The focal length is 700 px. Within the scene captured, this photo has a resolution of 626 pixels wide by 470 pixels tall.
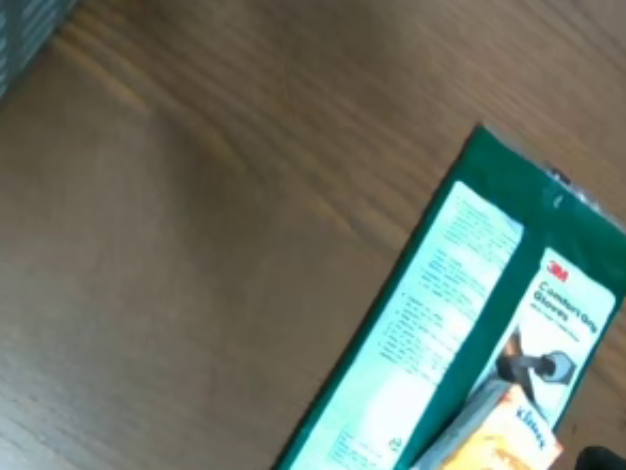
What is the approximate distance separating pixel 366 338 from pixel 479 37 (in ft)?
0.677

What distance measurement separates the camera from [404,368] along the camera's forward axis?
15.21 inches

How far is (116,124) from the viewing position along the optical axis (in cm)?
36.6

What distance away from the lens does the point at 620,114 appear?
0.472m

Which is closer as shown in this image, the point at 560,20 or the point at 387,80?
the point at 387,80

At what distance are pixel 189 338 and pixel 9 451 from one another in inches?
4.04

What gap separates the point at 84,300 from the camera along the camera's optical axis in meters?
0.351

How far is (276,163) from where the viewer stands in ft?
1.286

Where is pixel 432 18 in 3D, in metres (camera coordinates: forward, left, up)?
(0.436, -0.074, 0.135)

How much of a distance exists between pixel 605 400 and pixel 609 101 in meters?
0.196

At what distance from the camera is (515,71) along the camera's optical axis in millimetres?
450

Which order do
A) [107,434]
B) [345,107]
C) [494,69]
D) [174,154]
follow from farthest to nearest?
1. [494,69]
2. [345,107]
3. [174,154]
4. [107,434]

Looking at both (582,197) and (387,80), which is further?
(582,197)

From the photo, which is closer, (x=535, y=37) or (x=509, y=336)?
(x=509, y=336)

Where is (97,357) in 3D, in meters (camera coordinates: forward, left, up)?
(0.350, 0.110, -0.063)

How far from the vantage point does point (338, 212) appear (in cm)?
40.0

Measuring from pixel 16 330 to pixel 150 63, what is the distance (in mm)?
157

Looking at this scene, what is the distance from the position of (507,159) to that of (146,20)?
23.1cm

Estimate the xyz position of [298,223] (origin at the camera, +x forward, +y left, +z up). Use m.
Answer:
(0.392, 0.009, 0.007)

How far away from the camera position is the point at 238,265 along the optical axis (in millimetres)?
378

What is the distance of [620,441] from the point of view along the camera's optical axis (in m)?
0.442

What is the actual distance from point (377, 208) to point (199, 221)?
104 millimetres

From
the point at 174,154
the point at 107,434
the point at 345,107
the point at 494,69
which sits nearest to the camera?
the point at 107,434
